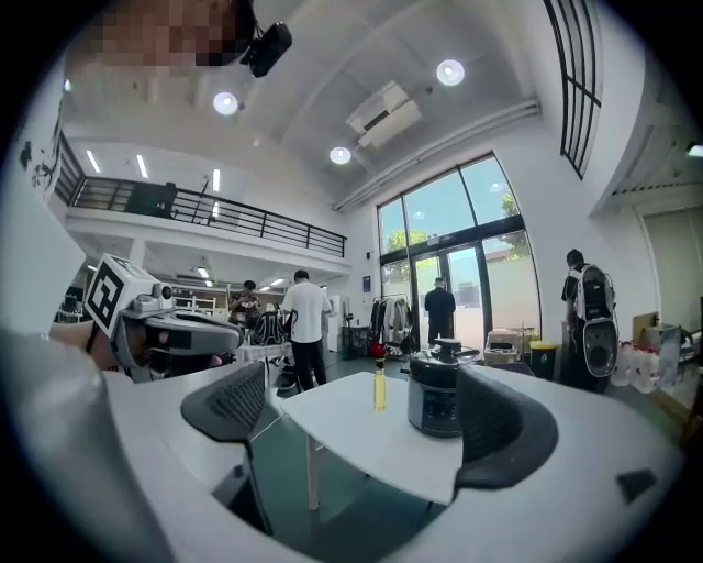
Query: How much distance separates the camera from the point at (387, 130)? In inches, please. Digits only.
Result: 146.1
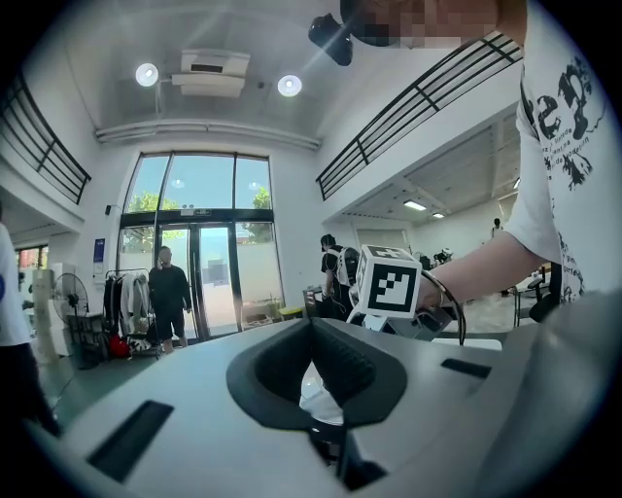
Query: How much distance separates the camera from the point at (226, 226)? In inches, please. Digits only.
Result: 133.8
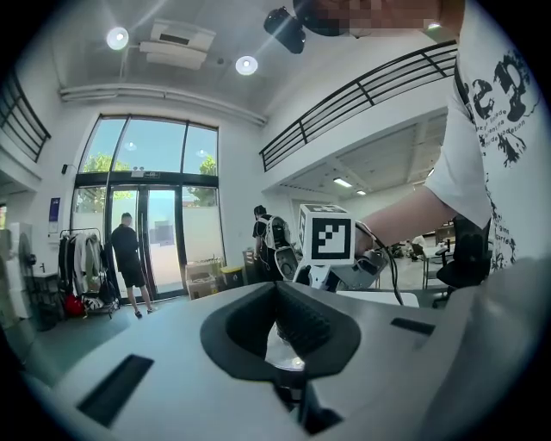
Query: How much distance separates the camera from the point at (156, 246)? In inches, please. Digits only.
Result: 98.9
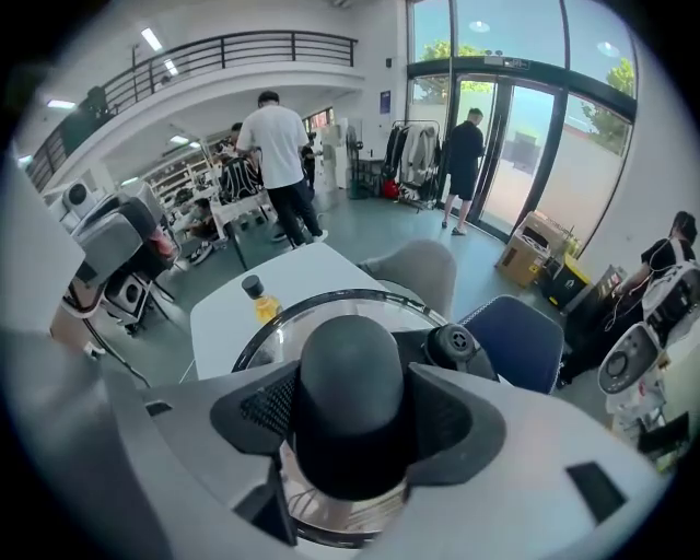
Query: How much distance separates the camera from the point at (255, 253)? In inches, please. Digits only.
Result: 93.6
